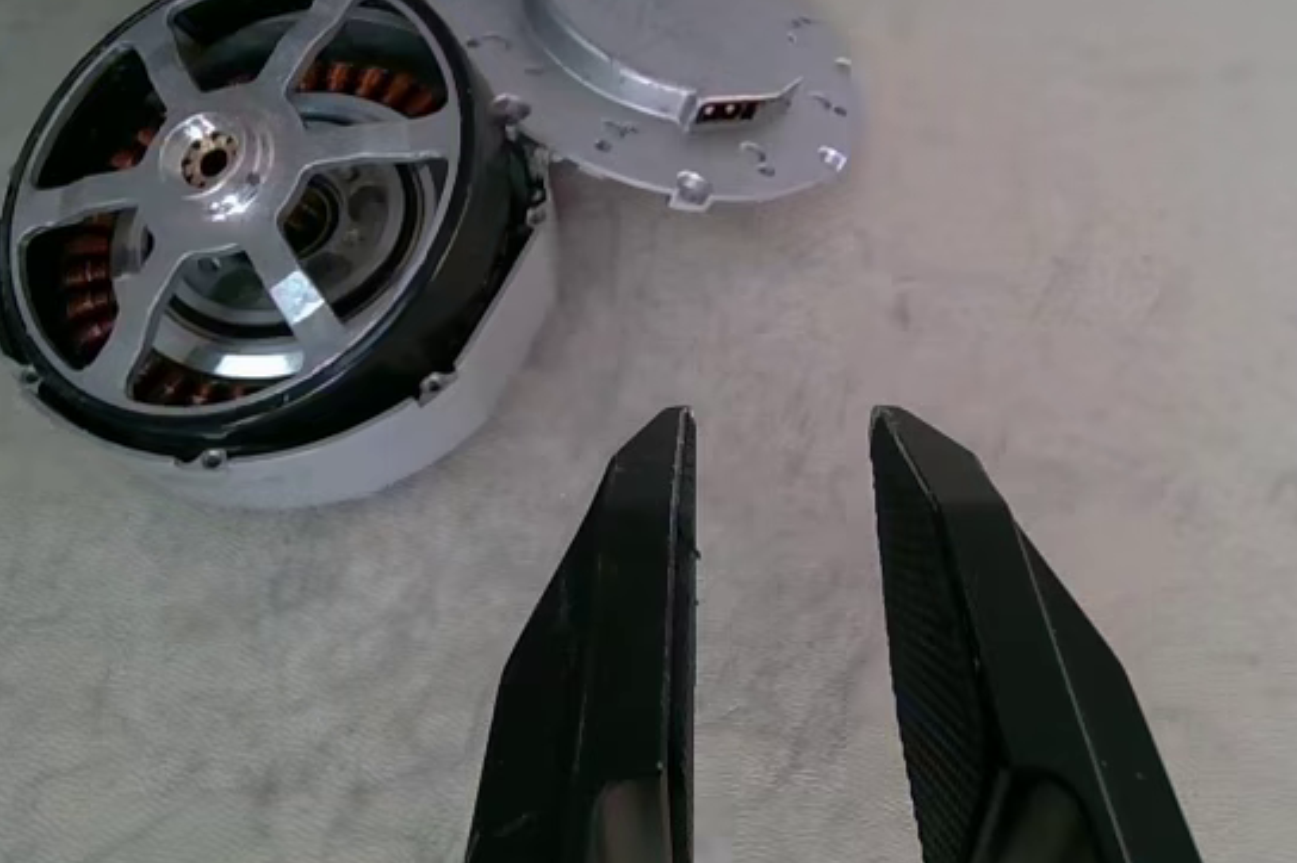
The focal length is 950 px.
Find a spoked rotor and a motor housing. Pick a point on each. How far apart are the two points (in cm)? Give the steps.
Spoked rotor: pixel (237, 175), depth ≈ 13.9 cm
Motor housing: pixel (396, 425), depth ≈ 14.0 cm
Offset across the image ≈ 4.4 cm
Depth offset = 14.0 − 13.9 = 0.1 cm
Total distance = √(offset across the image² + depth offset²) = √(4.4² + 0.1²) = 4.4 cm
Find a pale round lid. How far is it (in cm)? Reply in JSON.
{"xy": [656, 27], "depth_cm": 17.8}
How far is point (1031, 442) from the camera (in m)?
0.17
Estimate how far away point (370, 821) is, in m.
0.14
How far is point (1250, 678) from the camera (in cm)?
15.5
